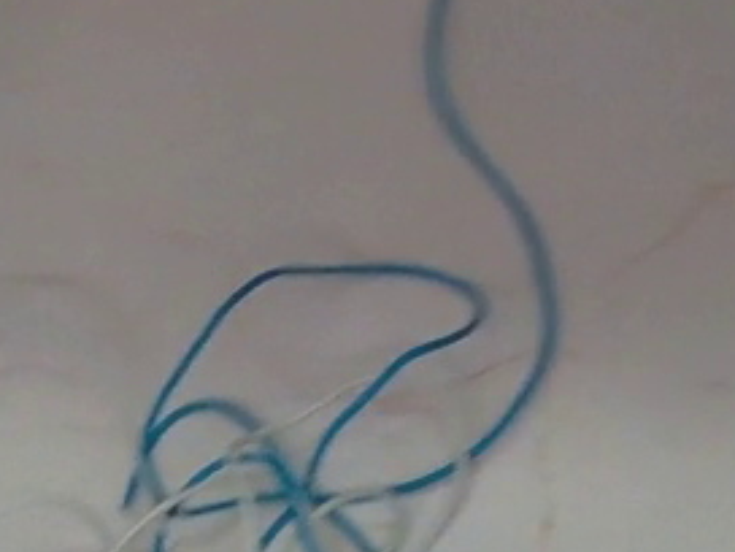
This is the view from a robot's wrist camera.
Operator: camera to the spot at (428, 307) distance pls
In meters, please. Round it. Tell me briefly.
Robot: Roughly 0.23 meters from the viewpoint.
Operator: The spot at (733, 399) vs the spot at (25, 385), which is nearer the lens? Tell me briefly.
Robot: The spot at (733, 399), I think.
Operator: What's the distance to the spot at (428, 328) from the camera position, in meters? Round it. Tell me briefly.
Robot: It's about 0.23 meters away.
Operator: Quick one: depth of the spot at (606, 106), in meters? Round it. Tell me briefly.
Robot: 0.23 meters or so.
Operator: Of the two, the spot at (63, 144) and the spot at (530, 225), which one is farther back? Tell me briefly.
Robot: The spot at (63, 144) lies farther out.
Operator: Please give distance of the spot at (428, 307) from the spot at (606, 106). In meters, please. Round it. Tell me briefly.
Robot: Best guess: 0.06 meters.
